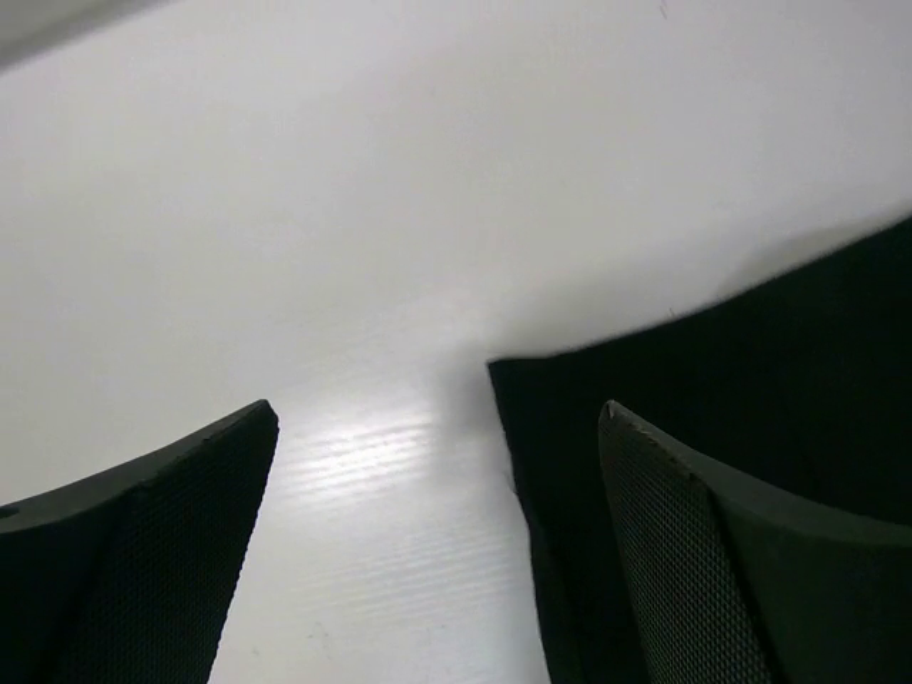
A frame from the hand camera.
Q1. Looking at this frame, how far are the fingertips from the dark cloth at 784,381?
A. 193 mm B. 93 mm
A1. A

